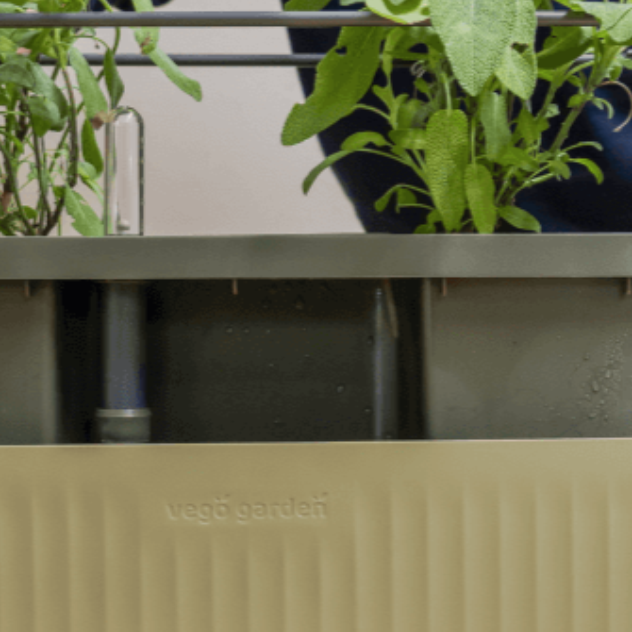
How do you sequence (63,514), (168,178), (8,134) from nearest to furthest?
(63,514)
(8,134)
(168,178)

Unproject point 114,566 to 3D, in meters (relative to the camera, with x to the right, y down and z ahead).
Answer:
(-0.10, 0.12, 0.46)

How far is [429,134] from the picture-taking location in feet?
1.65

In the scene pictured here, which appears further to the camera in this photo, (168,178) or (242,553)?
(168,178)

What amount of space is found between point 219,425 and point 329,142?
475 millimetres

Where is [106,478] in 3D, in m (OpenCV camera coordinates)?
(-0.10, 0.08, 0.46)

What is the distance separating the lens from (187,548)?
463 mm

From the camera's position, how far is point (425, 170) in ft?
1.73

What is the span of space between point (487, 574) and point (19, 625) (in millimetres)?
230

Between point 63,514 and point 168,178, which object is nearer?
point 63,514

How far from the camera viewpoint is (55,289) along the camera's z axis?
46cm

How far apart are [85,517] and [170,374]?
9 cm

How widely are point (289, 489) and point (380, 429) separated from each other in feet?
0.20

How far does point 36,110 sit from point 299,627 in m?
0.29

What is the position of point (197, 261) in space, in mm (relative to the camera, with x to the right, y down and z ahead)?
(-58, -27, 459)

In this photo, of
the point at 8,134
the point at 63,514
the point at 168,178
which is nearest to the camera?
the point at 63,514

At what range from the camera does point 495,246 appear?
0.46 m

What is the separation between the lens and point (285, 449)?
46 cm

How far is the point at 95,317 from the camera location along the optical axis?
1.61 ft

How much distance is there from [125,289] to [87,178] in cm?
15

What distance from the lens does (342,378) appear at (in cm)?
50

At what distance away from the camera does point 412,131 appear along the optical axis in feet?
1.77
